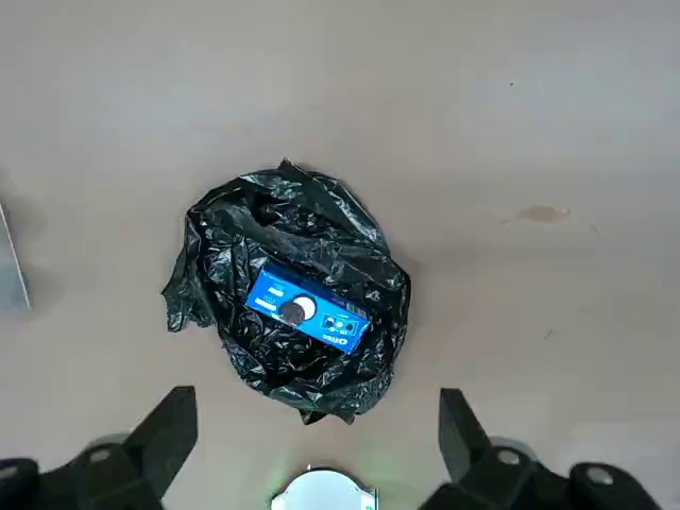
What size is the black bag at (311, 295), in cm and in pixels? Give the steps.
True size ≈ 37.0 cm
Edges: (189, 210), (397, 355)
Apparent size = sqrt((397 - 189)^2 + (355 - 210)^2) = 254 px
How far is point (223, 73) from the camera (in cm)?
55.9
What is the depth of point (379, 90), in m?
0.569
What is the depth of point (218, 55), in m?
0.553
